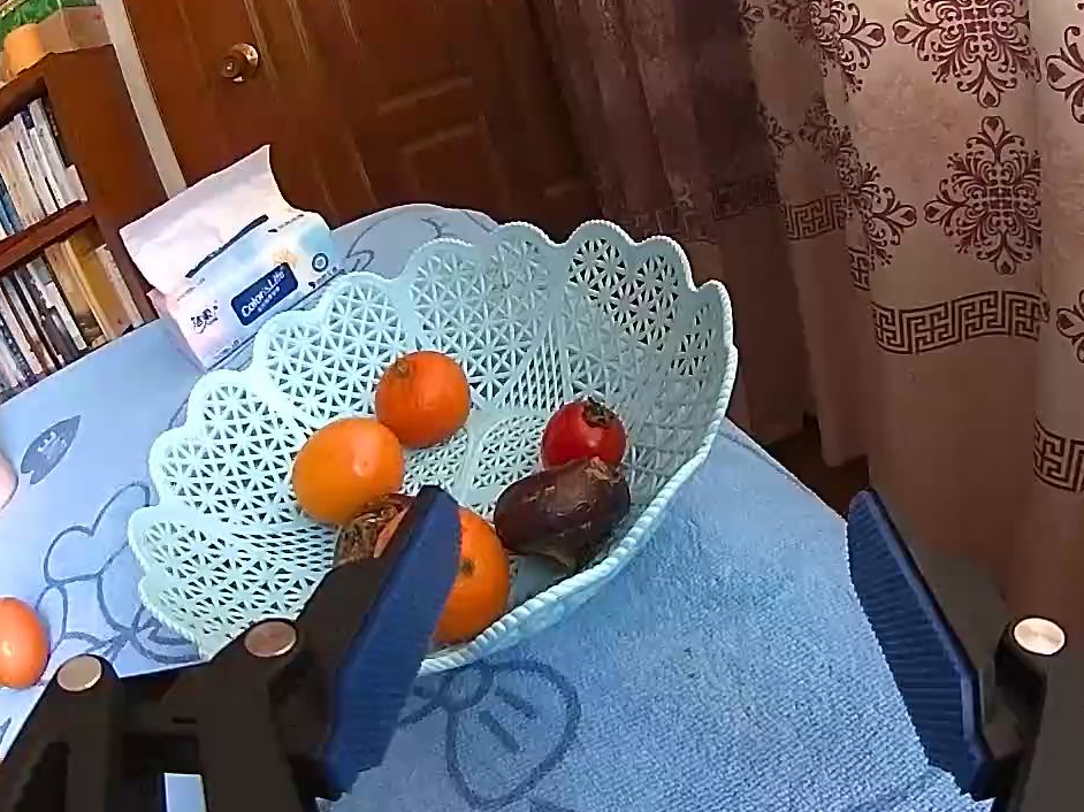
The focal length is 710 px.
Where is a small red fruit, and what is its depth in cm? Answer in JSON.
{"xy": [582, 428], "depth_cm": 22.7}
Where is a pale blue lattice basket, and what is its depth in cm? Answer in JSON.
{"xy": [543, 324], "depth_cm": 29.6}
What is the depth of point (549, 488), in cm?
19.2
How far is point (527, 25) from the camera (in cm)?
121.2
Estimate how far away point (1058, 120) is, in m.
0.343
